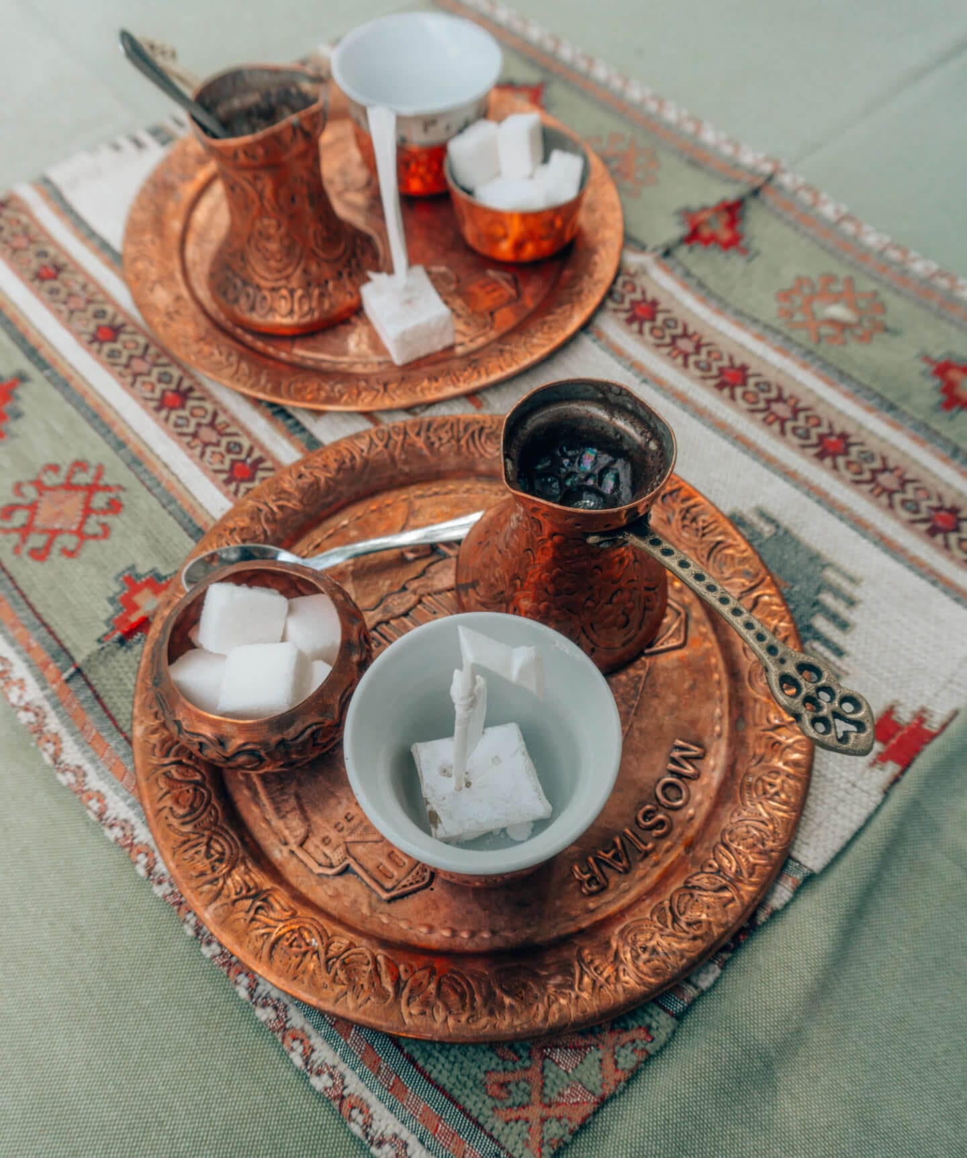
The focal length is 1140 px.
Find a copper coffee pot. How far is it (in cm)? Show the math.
Pixel: (616, 549)
Edge pixels: (501, 444), (863, 754)
Size in the image = sqrt((863 - 501)^2 + (754 - 444)^2) = 477 px
True size ≈ 12.9 cm
Depth = focal length * true size / size in the image = 1140 * 12.9 / 477 = 30.8 cm
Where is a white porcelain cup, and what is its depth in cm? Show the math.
Pixel: (428, 715)
Edge pixels: (343, 735), (618, 747)
Size in the image = sqrt((618 - 343)^2 + (747 - 735)^2) = 275 px
True size ≈ 7.0 cm
Depth = focal length * true size / size in the image = 1140 * 7.0 / 275 = 29.0 cm
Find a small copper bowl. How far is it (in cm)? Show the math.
Pixel: (266, 729)
Edge pixels: (193, 751), (348, 595)
Size in the image = sqrt((348 - 193)^2 + (751 - 595)^2) = 220 px
True size ≈ 5.9 cm
Depth = focal length * true size / size in the image = 1140 * 5.9 / 220 = 30.6 cm
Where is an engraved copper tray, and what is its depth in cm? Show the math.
Pixel: (551, 916)
Edge pixels: (139, 786), (806, 782)
Size in the image = sqrt((806 - 139)^2 + (786 - 782)^2) = 667 px
True size ≈ 18.7 cm
Depth = focal length * true size / size in the image = 1140 * 18.7 / 667 = 32.0 cm
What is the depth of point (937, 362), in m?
0.444
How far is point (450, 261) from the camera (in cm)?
45.3
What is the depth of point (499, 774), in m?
0.292
